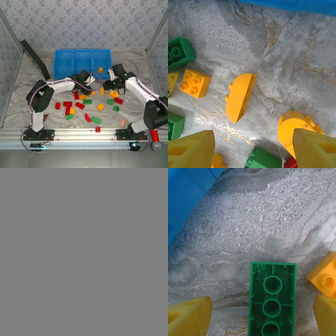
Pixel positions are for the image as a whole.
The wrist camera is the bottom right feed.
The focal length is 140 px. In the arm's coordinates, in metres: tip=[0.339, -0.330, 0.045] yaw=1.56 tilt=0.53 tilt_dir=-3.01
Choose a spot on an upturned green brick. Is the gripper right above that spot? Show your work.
Upturned green brick: at (272, 297)
Where the gripper would land: (262, 301)
Gap right in the picture: about 0.007 m
Gap up in the picture: about 0.003 m
Picture right, in the arm's axes = (cos(yaw), sin(yaw)) = (cos(1.56), sin(1.56)) = (0.011, 1.000)
Picture up, in the arm's axes = (-sin(yaw), cos(yaw)) = (-1.000, 0.011)
Move = gap right * picture right + gap up * picture up = 0.007 * (0.011, 1.000) + 0.003 * (-1.000, 0.011) = (-0.003, 0.007) m
New position = tip + move = (0.339, -0.330) + (-0.003, 0.007) = (0.336, -0.323) m
Length of the move = sqrt((-0.003)^2 + 0.007^2) = 0.008 m
Lined up (within 0.02 m)? 0.008 < 0.02, so yes
